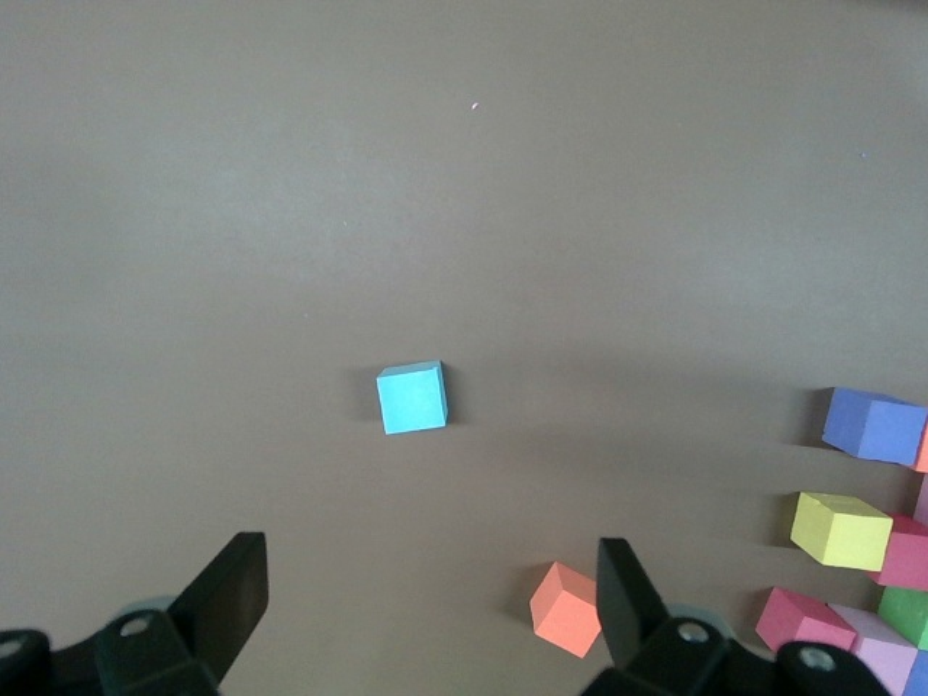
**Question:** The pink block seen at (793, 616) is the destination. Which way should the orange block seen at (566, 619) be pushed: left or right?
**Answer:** right

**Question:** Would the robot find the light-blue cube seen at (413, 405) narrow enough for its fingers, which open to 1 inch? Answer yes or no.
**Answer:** no

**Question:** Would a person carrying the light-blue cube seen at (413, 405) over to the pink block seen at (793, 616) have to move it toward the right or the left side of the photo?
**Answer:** right

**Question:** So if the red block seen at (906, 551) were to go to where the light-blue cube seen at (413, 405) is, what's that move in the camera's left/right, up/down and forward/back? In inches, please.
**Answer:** 20.2 inches left, 6.1 inches up, 0.7 inches back

